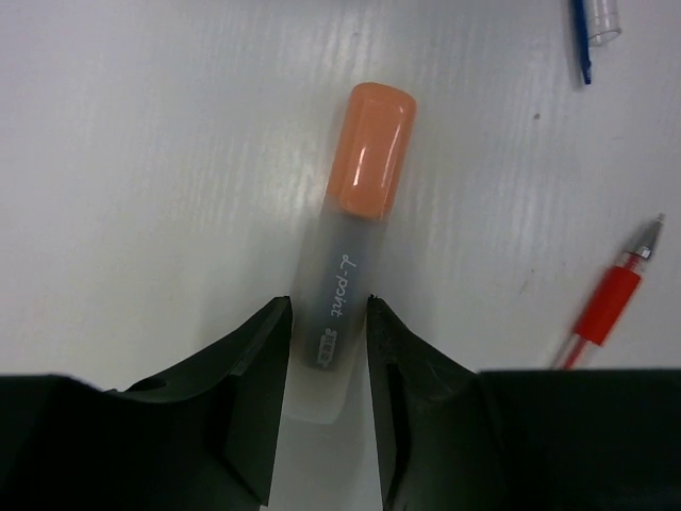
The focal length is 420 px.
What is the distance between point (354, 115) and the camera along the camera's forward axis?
0.452 ft

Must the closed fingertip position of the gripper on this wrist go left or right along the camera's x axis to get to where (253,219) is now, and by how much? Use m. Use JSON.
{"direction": "left", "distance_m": 0.026}

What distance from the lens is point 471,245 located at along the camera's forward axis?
154 mm

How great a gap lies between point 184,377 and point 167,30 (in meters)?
0.127

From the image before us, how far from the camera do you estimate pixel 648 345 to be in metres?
0.159

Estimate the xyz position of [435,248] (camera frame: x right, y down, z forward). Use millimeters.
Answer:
(33, -3, 153)

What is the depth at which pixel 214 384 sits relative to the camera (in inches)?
2.82

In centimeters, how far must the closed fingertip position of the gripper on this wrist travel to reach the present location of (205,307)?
4.4

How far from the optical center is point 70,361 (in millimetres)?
150

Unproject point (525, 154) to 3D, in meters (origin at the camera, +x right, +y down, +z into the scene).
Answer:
(0.067, -0.037, 0.154)

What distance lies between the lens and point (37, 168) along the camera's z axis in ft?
0.481

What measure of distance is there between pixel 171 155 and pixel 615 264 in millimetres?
169

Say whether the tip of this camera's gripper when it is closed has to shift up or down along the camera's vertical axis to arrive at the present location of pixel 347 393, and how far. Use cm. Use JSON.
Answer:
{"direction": "down", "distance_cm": 3.2}

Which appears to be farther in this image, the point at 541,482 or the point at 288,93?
the point at 288,93

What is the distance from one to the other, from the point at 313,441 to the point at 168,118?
12.9cm

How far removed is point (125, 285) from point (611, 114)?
7.48 inches

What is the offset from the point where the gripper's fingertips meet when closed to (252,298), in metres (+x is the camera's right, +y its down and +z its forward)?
(-0.027, -0.003, 0.003)

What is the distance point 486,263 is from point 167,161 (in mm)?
122

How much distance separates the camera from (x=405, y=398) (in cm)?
6.6

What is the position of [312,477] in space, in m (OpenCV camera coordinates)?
(-0.012, 0.083, 0.156)

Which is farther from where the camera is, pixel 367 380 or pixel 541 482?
pixel 367 380

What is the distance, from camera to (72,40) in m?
0.145

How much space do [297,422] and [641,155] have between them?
0.535ft

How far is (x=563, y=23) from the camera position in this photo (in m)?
0.152

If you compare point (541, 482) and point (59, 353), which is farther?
point (59, 353)
